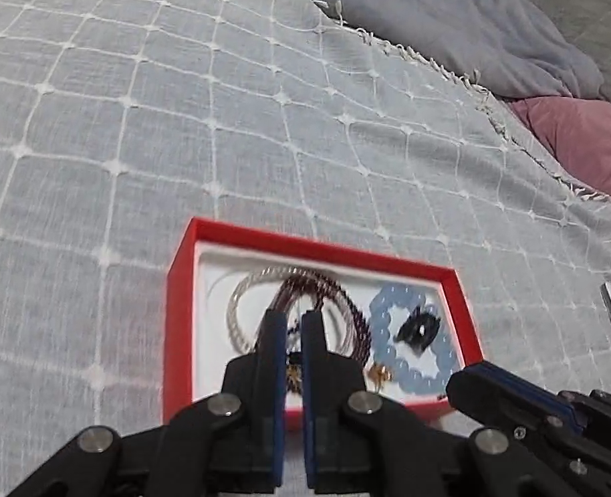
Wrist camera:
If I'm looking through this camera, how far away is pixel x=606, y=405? 5.4 inches.
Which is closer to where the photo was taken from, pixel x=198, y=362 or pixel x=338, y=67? Pixel x=198, y=362.
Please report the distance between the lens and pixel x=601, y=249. 21.9 inches.
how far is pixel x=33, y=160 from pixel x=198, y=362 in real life 6.8 inches.
